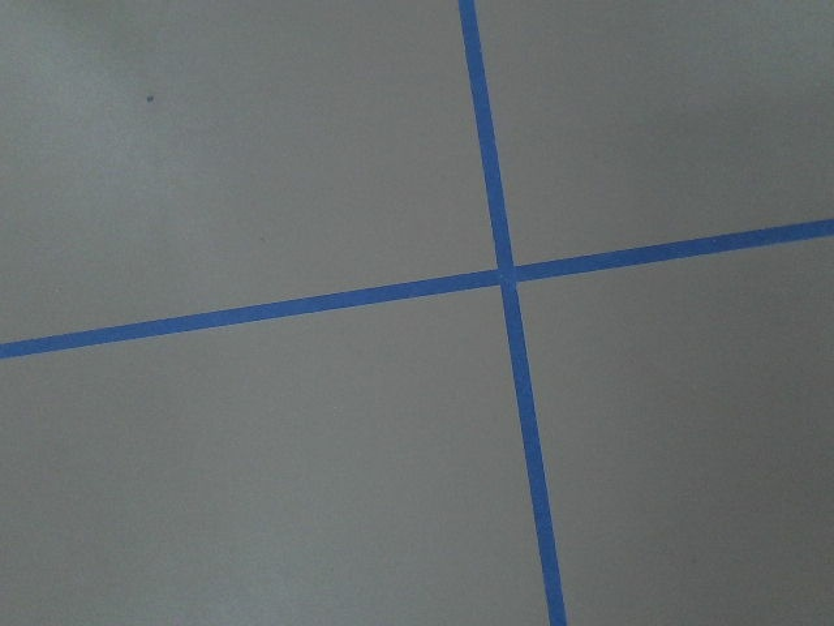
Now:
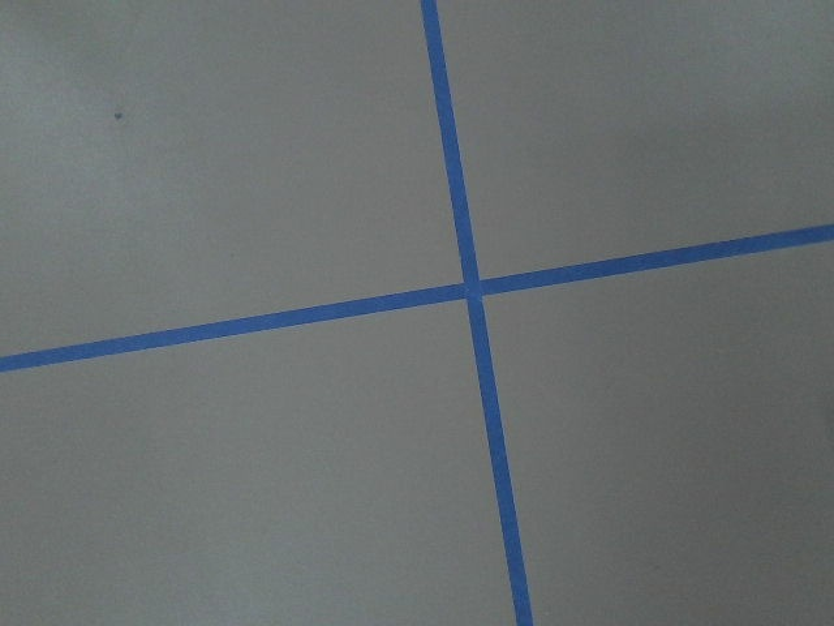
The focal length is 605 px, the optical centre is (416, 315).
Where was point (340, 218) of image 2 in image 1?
[373, 202]
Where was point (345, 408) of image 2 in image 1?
[376, 395]
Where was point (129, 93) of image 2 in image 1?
[161, 75]
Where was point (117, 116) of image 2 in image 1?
[149, 99]
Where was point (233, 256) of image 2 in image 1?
[264, 240]
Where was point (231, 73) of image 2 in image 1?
[263, 56]
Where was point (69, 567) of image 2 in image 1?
[98, 551]
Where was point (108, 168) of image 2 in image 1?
[140, 151]
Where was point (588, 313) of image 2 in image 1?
[625, 301]
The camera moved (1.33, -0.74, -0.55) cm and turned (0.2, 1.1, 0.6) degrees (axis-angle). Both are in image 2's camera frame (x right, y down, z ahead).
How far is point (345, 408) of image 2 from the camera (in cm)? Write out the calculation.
Same point in image 1: (376, 395)
Lens distortion: small
With the camera's turn undone = (376, 395) rotated by (-0.2, -1.1, -0.6) degrees = (365, 398)
Shift in x = 365 - 345 = 20 px
Pixels from centre = 365 - 416 = -51 px
Depth = (focal length * move right - pixels from centre * move ahead) / shift = (605 * 1.33 - (-51) * (-0.55)) / 20 = (804.65 - 28.05) / 20 = 776.6 / 20 = 38.8 cm
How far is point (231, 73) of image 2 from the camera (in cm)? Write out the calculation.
Same point in image 1: (263, 56)
Lens distortion: small
With the camera's turn undone = (263, 56) rotated by (-0.2, -1.1, -0.6) degrees = (248, 59)
Shift in x = 248 - 231 = 17 px
Pixels from centre = 248 - 416 = -168 px
Depth = (focal length * move right - pixels from centre * move ahead) / shift = (605 * 1.33 - (-168) * (-0.55)) / 17 = (804.65 - 92.4) / 17 = 712.25 / 17 = 41.9 cm
